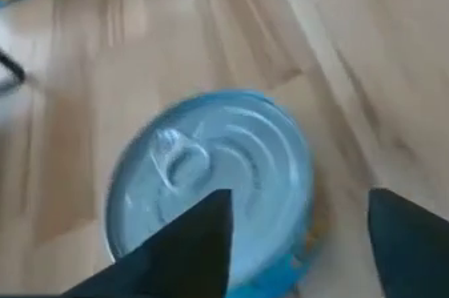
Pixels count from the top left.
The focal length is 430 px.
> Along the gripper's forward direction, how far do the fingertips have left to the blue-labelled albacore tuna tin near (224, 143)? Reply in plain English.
Along the tool axis, the blue-labelled albacore tuna tin near (224, 143) sits beyond the tool tip by 6 cm.
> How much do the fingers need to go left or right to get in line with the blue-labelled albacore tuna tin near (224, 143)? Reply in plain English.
With respect to the gripper tips, the lateral displacement of the blue-labelled albacore tuna tin near (224, 143) is 3 cm left.
